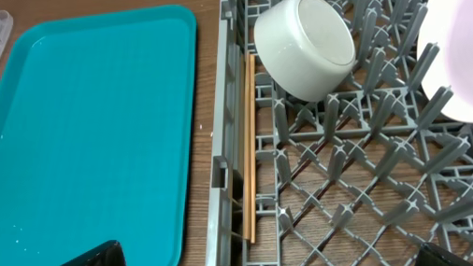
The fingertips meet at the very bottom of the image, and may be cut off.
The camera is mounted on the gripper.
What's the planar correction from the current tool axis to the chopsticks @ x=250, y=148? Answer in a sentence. Aligning the claw with the chopsticks @ x=250, y=148 in the gripper's own frame takes 2 cm to the left and 8 cm down.
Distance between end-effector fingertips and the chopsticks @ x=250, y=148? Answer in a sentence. The distance separating the chopsticks @ x=250, y=148 from the fingertips is 26 cm.
